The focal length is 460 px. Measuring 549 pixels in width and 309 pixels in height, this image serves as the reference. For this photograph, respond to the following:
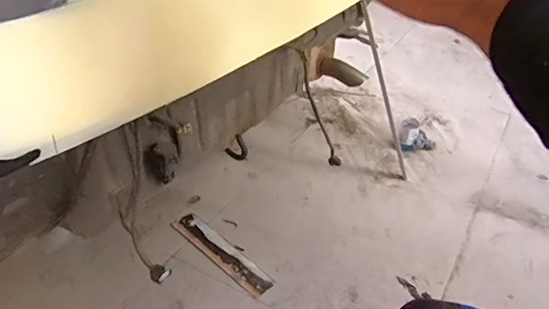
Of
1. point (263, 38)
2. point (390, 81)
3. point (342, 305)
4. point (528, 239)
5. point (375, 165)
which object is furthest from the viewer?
point (390, 81)

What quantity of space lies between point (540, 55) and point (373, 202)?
1004 millimetres

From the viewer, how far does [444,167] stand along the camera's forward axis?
1.417 m

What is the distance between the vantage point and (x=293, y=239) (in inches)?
44.89

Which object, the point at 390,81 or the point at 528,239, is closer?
the point at 528,239

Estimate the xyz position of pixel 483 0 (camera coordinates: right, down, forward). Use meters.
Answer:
(0.126, -0.093, 0.281)

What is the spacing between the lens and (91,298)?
98.6 cm

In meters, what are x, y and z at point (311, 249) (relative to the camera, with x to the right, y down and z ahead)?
(0.091, 0.234, 1.115)

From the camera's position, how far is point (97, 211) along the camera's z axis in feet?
1.989

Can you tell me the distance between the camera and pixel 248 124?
0.882 meters

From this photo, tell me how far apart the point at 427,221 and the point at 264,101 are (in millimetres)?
589

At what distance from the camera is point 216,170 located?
137.8 cm

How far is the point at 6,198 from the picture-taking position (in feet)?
1.609

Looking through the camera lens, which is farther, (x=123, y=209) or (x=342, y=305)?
(x=342, y=305)

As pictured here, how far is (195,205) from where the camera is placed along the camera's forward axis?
122.9cm

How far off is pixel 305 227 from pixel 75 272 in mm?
566

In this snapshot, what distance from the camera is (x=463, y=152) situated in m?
1.500

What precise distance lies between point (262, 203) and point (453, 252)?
0.498m

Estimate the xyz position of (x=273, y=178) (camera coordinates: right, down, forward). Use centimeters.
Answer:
(-0.3, 7.1, 133.8)

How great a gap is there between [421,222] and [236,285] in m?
0.517

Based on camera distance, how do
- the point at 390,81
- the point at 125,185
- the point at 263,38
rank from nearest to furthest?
the point at 263,38
the point at 125,185
the point at 390,81

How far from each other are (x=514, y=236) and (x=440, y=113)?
582 mm

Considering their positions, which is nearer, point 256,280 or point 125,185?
point 125,185
